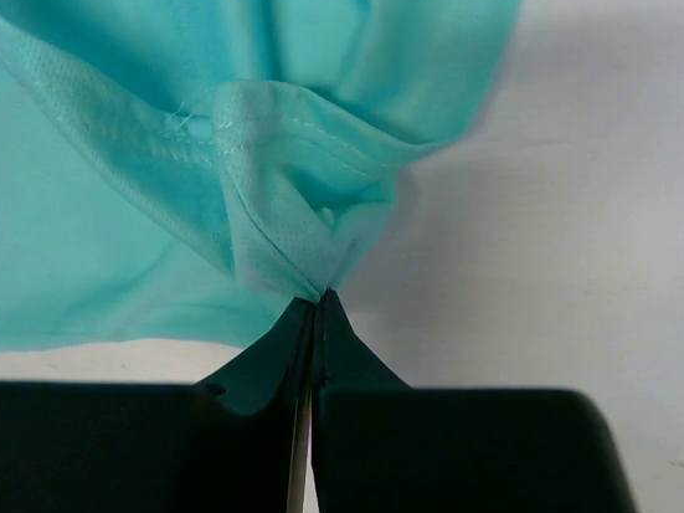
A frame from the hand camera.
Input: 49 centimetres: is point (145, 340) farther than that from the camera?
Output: No.
